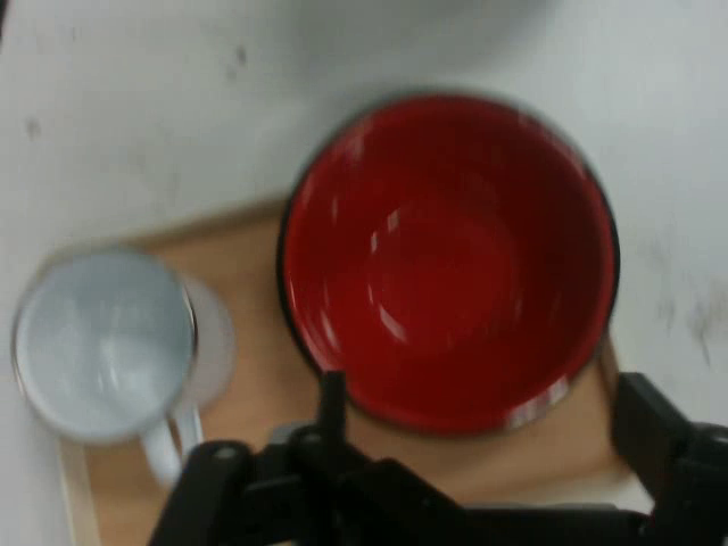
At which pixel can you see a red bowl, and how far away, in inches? (x=449, y=257), 14.4 in
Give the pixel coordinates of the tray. (x=245, y=375)
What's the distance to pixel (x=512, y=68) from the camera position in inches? 15.1 in.
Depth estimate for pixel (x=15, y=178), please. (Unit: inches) 16.2 in.
